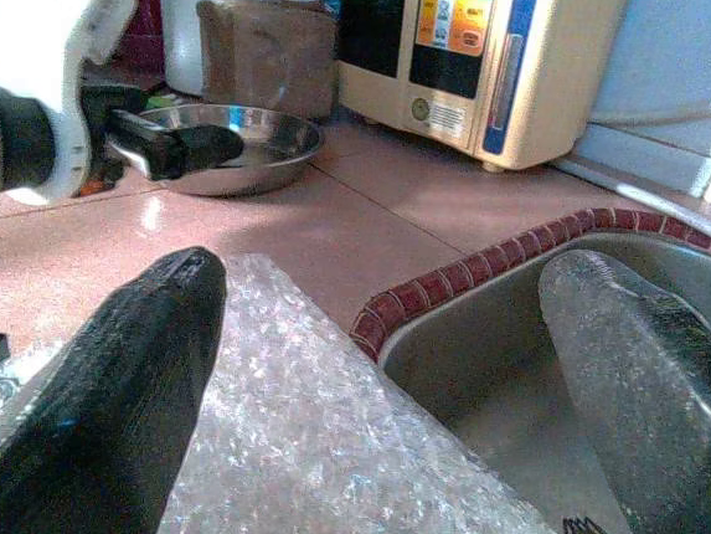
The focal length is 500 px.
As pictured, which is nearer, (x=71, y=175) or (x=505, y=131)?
(x=71, y=175)

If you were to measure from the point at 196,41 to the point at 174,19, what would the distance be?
3.8cm

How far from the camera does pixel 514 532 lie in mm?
119

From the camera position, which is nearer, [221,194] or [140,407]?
[140,407]

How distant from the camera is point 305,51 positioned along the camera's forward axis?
0.454m

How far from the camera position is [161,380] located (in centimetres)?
6.7

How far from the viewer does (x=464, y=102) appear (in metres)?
0.395

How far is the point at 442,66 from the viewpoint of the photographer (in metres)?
0.399

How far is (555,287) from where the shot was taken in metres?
0.095

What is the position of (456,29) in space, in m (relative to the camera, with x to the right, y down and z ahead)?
(0.078, -0.186, 0.380)

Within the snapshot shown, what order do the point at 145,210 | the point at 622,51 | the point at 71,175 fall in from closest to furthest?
the point at 71,175 → the point at 145,210 → the point at 622,51

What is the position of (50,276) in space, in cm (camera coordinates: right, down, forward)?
(-15.9, 0.5, 25.8)

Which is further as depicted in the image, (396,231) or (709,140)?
(709,140)

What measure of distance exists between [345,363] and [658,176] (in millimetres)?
419

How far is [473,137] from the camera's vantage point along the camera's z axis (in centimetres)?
40.0

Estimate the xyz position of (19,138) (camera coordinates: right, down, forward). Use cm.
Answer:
(-14.6, -5.6, 21.2)

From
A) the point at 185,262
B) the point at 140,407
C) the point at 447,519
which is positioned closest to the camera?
the point at 140,407

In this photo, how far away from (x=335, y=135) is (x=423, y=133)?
9.4 centimetres

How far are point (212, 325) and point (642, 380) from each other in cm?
6.9

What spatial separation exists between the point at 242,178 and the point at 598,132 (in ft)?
1.162

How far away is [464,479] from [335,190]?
277 millimetres

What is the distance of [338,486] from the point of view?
0.134 m

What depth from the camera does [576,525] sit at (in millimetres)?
328
